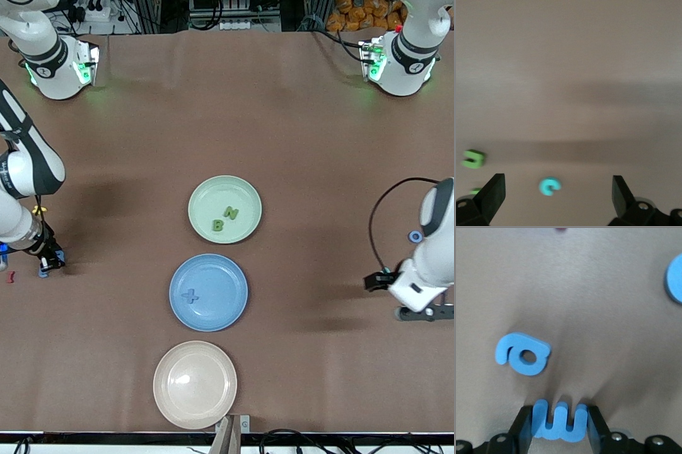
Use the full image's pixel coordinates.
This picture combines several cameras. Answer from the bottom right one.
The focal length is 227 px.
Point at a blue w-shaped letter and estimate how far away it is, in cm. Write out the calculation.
Position in the image: (560, 422)
Edges: (557, 440), (561, 401)
Apparent size = √((561 - 557)² + (440 - 401)²) = 39 px
Real size ≈ 2.6 cm
Distance from the camera = focal length · real size / apparent size = 227 · 2.6 / 39 = 15.1 cm
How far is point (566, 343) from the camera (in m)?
0.149
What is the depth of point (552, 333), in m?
0.149
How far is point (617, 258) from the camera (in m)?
0.140
